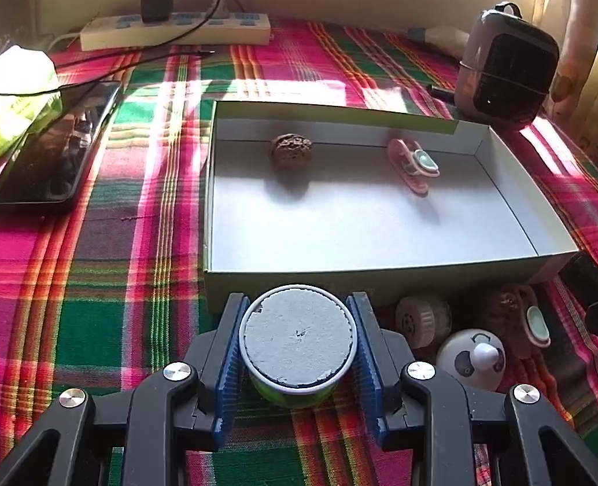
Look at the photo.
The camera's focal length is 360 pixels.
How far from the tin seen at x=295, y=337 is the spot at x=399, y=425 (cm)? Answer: 3.9 centimetres or so.
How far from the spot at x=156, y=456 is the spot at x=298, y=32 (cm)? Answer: 53.7 centimetres or so.
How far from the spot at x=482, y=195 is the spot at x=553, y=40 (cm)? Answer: 23.0 centimetres or so.
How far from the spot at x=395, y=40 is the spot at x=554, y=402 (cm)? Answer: 57.1 centimetres or so.
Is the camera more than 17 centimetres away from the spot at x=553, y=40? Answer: yes
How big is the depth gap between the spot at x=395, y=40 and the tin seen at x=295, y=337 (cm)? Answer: The gap is 42.2 centimetres.
